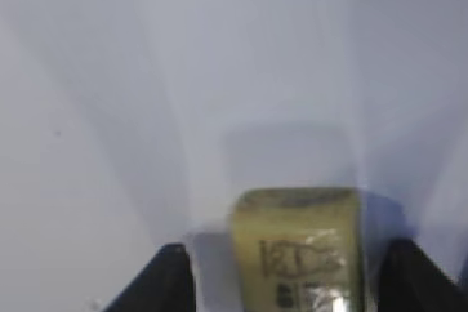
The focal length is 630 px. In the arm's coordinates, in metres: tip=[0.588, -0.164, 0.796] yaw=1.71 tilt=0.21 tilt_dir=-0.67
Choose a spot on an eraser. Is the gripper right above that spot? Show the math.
Eraser: pixel (301, 282)
Spot straight below the gripper: (284, 260)
Error right in the image ~ 0.005 m
Error up in the image ~ 0.003 m
Image right, in the arm's axes = (cos(yaw), sin(yaw)) = (cos(1.71), sin(1.71)) = (-0.139, 0.990)
Image up, in the arm's axes = (-sin(yaw), cos(yaw)) = (-0.990, -0.139)
Move = error right * image right + error up * image up = 0.005 * (-0.139, 0.990) + 0.003 * (-0.990, -0.139) = (-0.004, 0.005) m
Target = tip + move = (0.588, -0.164) + (-0.004, 0.005) = (0.584, -0.159) m
Distance to move = sqrt((-0.004)**2 + 0.005**2) = 0.006 m
Lined up (within 0.02 m)? 0.006 < 0.02, so yes
